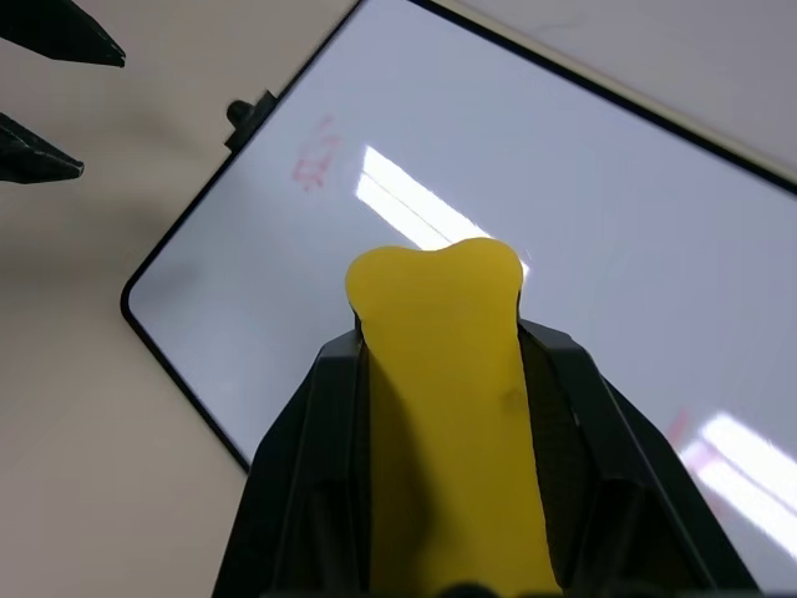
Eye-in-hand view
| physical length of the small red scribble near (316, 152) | 0.03 meters |
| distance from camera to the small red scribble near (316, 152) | 0.21 meters |
